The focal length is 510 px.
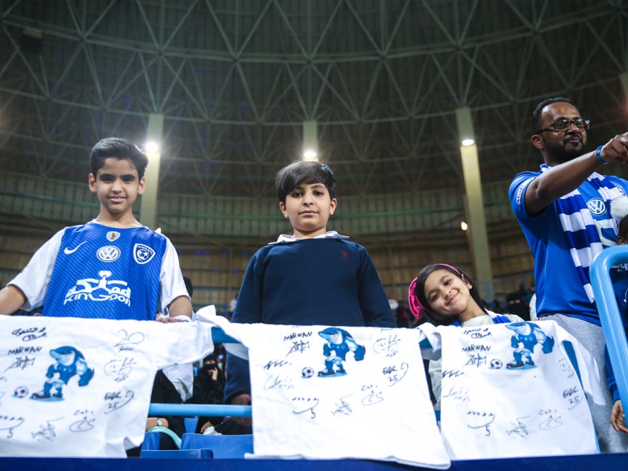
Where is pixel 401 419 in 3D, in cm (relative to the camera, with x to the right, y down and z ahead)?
(28, 60, 166)

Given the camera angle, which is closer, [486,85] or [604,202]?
[604,202]

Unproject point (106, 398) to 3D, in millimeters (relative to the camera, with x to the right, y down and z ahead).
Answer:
(-648, 509, 1578)

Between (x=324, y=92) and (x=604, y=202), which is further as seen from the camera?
(x=324, y=92)

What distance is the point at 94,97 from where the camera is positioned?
20.1m

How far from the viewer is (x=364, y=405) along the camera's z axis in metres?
1.67

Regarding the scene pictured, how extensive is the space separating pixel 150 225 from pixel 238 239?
30.4 ft

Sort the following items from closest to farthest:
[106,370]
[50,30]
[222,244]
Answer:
[106,370] < [50,30] < [222,244]

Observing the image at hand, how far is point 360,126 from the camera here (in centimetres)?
2189

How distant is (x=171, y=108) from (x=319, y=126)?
20.1ft

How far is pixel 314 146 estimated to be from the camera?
17.8 m

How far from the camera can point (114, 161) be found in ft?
8.16

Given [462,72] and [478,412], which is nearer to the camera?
[478,412]

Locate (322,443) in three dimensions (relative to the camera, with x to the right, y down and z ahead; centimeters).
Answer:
(3, 64, 158)

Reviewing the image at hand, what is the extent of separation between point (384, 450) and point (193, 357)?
689mm

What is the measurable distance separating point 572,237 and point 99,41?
17.8 meters

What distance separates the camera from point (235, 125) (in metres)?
22.2

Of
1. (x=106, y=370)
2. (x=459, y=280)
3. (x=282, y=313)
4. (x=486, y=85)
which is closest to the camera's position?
(x=106, y=370)

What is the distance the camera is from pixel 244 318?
2.31 m

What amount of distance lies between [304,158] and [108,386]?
1758 centimetres

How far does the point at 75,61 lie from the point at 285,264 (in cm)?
1991

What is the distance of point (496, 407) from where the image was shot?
5.71 feet

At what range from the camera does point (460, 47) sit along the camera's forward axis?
1724 cm
